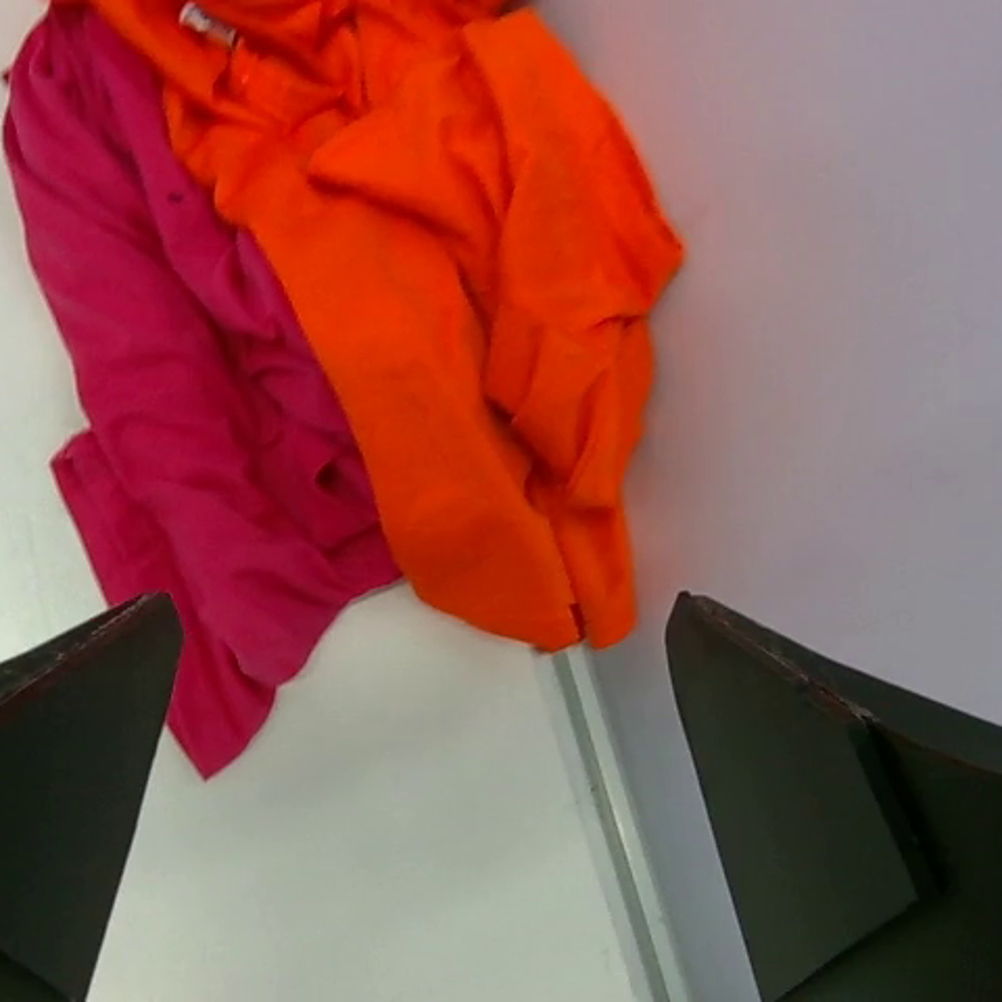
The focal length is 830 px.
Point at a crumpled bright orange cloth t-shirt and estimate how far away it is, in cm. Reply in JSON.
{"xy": [445, 314], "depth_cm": 34.4}
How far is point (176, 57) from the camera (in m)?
0.34
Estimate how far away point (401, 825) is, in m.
0.35
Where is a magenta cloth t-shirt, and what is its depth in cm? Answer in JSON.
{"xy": [174, 439], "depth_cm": 33.7}
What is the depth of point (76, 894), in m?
0.11
